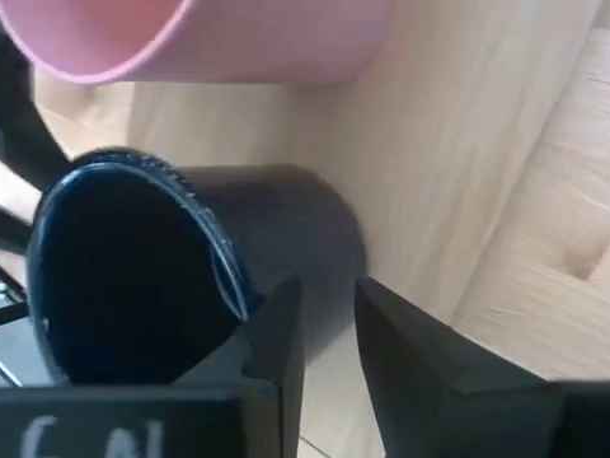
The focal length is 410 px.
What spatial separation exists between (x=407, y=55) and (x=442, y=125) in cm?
3.1

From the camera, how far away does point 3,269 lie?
43.0 centimetres

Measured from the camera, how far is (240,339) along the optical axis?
7.0 centimetres

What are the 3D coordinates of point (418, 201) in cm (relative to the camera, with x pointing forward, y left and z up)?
(17.0, -4.6, 1.1)

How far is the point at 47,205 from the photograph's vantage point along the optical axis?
0.138 m

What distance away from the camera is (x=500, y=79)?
0.149 meters

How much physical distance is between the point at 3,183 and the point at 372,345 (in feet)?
1.468

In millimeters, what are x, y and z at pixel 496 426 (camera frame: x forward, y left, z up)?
(48, -22, -23)

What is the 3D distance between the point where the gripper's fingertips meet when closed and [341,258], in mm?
64

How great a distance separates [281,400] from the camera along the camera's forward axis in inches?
2.40

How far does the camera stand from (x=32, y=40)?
3.71 inches

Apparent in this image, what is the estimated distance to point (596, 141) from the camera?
17.2 cm

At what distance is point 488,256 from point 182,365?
149 mm

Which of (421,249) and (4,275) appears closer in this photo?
(421,249)

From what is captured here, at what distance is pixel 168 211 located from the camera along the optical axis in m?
0.165

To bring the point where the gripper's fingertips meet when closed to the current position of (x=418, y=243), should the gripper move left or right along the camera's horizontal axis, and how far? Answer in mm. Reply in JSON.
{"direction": "right", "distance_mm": 39}

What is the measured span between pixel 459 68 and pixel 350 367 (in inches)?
5.37

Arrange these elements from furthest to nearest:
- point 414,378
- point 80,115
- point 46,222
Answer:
point 80,115, point 46,222, point 414,378

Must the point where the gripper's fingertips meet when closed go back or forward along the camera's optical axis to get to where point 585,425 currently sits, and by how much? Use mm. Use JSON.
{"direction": "back", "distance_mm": 73}

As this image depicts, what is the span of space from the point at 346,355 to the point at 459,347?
133mm

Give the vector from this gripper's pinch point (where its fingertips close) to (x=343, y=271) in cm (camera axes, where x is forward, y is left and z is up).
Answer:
(6.3, -0.8, 0.1)

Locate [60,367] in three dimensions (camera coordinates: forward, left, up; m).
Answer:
(0.152, 0.091, -0.051)

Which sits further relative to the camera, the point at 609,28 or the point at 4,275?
the point at 4,275

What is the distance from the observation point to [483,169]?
0.155 m

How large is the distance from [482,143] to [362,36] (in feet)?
0.193

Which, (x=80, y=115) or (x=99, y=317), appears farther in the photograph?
(x=80, y=115)

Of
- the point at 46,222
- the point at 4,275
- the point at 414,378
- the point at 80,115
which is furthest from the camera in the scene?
the point at 4,275
